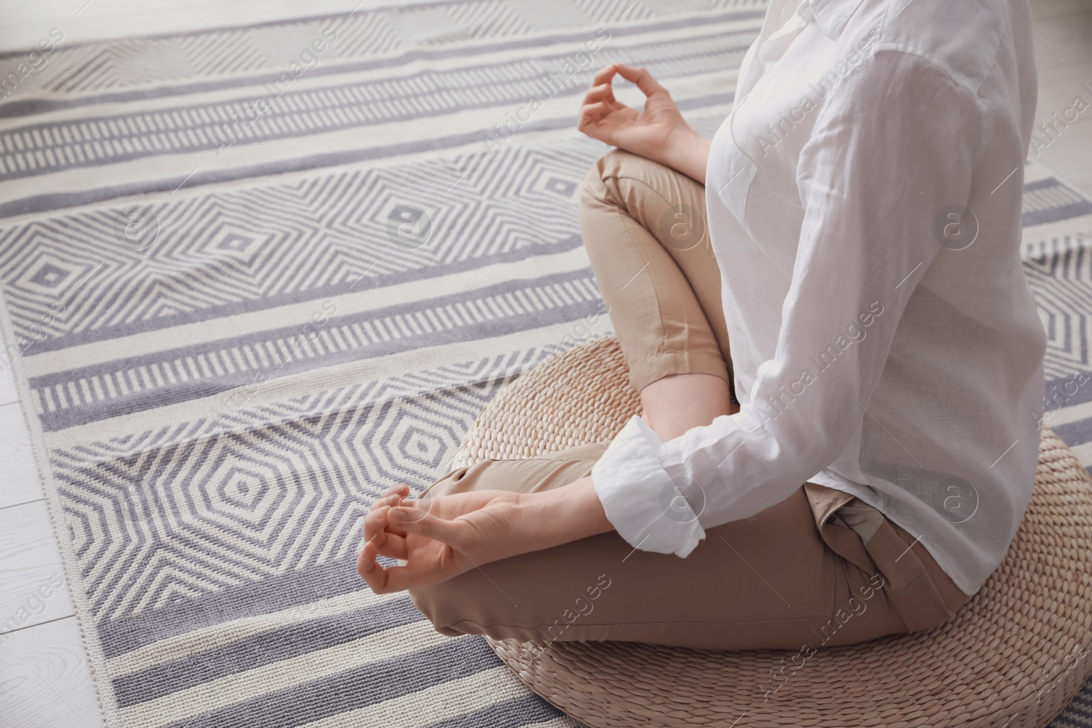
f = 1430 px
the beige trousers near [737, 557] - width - 39.9 cm
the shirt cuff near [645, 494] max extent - 11.3 cm
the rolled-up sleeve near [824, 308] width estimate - 15.3 cm
